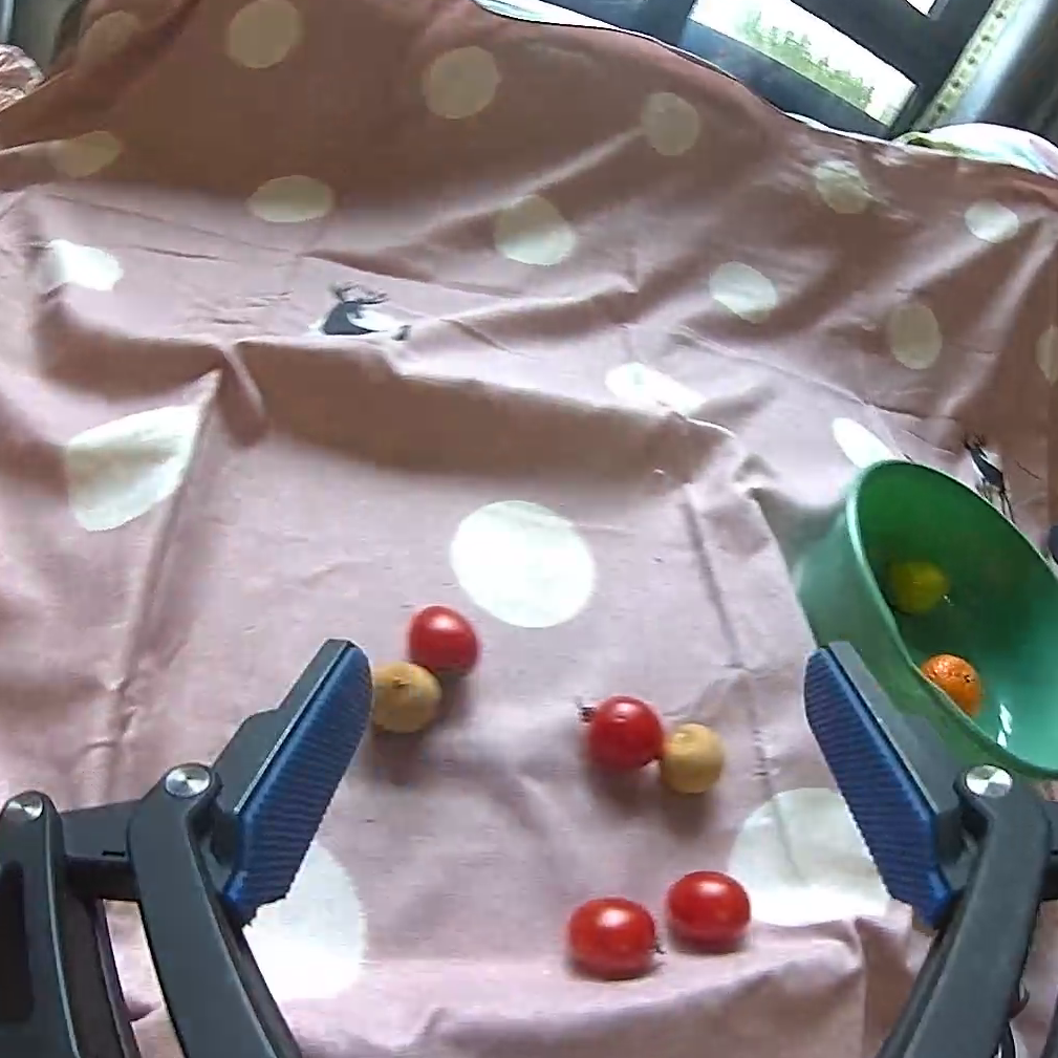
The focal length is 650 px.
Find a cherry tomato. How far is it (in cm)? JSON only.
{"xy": [625, 733], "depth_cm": 22.6}
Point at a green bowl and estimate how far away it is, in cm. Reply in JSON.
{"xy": [1010, 619], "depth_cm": 35.3}
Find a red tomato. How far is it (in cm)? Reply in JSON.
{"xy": [607, 936], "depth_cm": 16.5}
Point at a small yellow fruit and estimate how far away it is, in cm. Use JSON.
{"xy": [695, 756], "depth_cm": 22.9}
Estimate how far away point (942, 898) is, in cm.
5.7
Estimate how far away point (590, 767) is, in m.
0.232
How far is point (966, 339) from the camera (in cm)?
59.7
